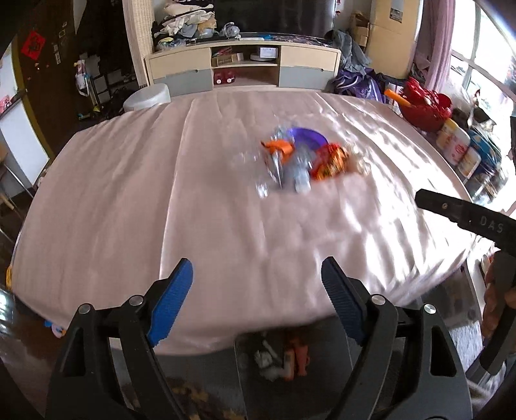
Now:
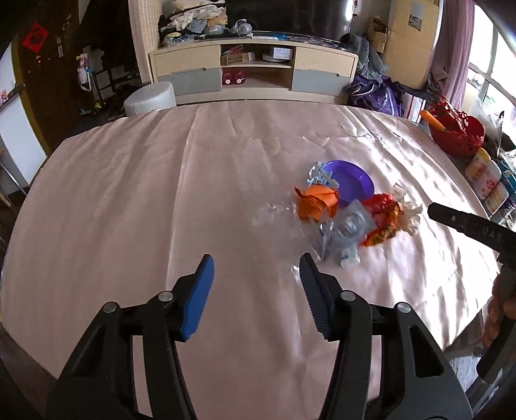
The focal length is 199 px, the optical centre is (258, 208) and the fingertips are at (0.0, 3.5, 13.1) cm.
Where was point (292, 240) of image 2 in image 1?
[262, 178]
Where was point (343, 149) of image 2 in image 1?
[307, 122]
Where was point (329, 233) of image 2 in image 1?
[282, 165]
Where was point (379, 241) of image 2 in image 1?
[328, 175]
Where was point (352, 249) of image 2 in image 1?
[302, 177]
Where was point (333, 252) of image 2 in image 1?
[289, 181]
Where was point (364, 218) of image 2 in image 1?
[308, 154]
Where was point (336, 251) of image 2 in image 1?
[291, 180]
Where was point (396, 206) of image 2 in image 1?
[339, 149]
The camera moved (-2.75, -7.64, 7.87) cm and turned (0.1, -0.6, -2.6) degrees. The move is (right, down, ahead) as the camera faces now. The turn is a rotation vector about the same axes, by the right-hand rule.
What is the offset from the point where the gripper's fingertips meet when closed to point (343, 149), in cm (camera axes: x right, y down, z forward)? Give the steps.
In image 1: (307, 122)
Lens distortion: too large to triangulate
Depth by eye ≈ 29.9 cm
Right of the camera ≈ 14.1 cm
Down from the camera ≈ -9.6 cm
Offset = (right, down, depth) − fingertips = (14.1, -9.6, 29.9) − (0.0, 3.5, 13.1) = (14.1, -13.1, 16.8) cm
Is that point where the fingertips would close? no
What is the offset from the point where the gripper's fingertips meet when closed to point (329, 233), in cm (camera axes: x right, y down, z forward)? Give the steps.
In image 1: (282, 165)
Lens distortion: small
Corrected for the turn = (282, 165) rotated by (-0.1, 0.6, 2.6) degrees = (286, 166)
Parallax in y = 166 − 233 = -67 px
Pixels from centre = 166 − 208 = -42 px
Depth = (focal length × move down − pixels from centre × move ahead) ÷ parallax = (199 × (-7.64) − (-42) × 7.87) ÷ (-67) = (-1520.36 − (-330.54)) ÷ (-67) = -1189.82 ÷ (-67) = 17.8 cm
Right of the camera ≈ 6.6 cm
Down from the camera ≈ 2.4 cm
Offset = (right, down, depth) − fingertips = (6.6, 2.4, 17.8) − (0.0, 3.5, 13.1) = (6.6, -1.1, 4.7) cm
Is that point where the fingertips would close? no
